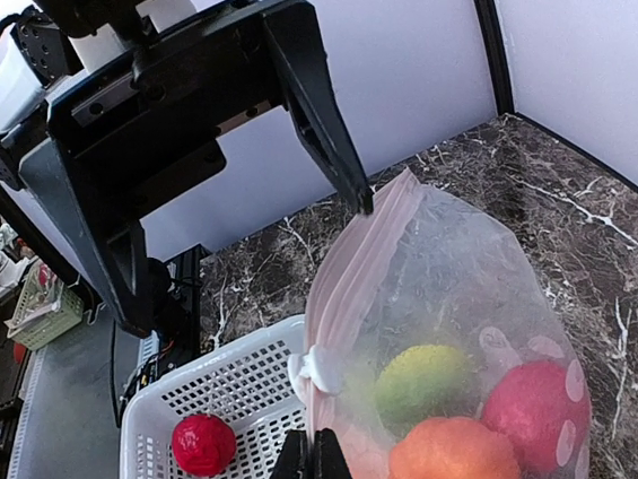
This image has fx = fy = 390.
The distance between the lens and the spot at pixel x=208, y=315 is 61 cm.
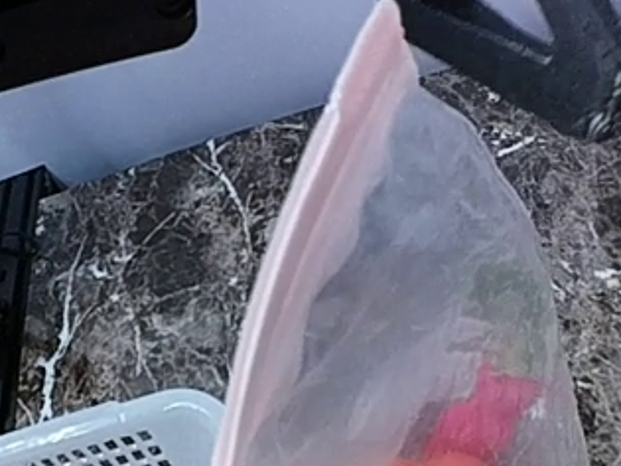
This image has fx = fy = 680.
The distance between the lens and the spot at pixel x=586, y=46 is 9 cm.
